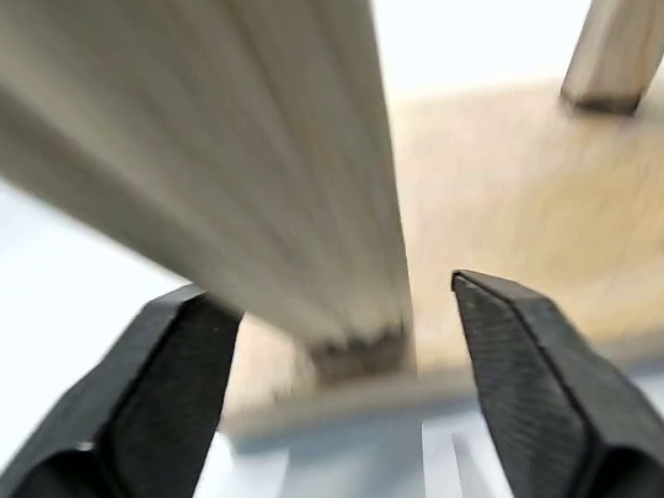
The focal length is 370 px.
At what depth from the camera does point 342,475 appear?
0.12m

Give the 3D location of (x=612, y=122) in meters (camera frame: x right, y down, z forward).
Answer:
(0.160, -0.072, 0.207)

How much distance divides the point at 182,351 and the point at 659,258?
17.3cm

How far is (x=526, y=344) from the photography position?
0.06 metres

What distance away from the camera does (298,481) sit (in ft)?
0.41

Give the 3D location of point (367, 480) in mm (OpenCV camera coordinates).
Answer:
(12, 77, 122)

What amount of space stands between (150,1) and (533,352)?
0.231 feet

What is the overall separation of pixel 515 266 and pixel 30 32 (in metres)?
0.14

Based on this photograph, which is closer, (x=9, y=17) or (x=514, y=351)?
(x=9, y=17)

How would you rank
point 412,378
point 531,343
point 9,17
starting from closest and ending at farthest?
point 9,17 < point 531,343 < point 412,378

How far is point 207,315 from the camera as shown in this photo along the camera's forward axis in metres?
0.08

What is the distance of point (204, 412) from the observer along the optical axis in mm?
75

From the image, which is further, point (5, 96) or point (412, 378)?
point (412, 378)

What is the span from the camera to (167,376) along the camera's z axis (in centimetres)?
6.4

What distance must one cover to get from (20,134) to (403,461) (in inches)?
5.14

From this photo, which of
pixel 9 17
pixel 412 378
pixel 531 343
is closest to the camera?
pixel 9 17

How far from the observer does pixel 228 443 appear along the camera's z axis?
0.13m

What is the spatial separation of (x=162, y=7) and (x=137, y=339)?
0.162 ft

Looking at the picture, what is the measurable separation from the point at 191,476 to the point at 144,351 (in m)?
0.03

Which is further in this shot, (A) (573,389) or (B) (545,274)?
(B) (545,274)

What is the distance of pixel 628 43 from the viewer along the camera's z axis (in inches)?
7.44

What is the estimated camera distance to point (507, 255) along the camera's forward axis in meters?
0.14

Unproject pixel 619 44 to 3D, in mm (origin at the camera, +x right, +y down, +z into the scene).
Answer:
(150, -107, 190)
